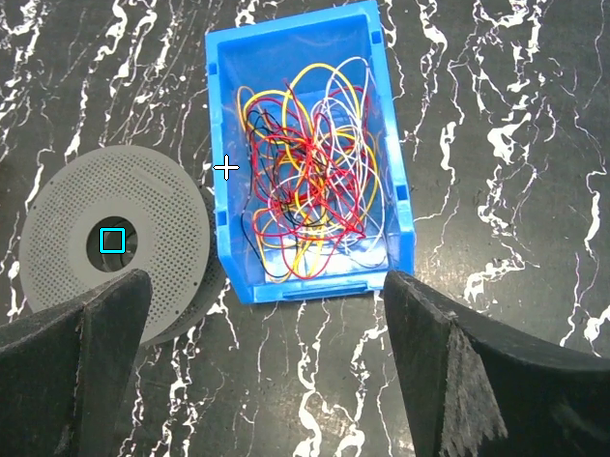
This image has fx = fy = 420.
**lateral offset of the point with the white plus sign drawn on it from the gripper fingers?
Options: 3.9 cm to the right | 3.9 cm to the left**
3.9 cm to the left

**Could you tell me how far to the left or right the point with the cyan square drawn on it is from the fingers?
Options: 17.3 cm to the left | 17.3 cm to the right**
17.3 cm to the left

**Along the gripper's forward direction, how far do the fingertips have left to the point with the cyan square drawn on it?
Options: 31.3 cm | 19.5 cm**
19.5 cm

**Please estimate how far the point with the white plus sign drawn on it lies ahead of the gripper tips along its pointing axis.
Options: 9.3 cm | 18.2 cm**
18.2 cm

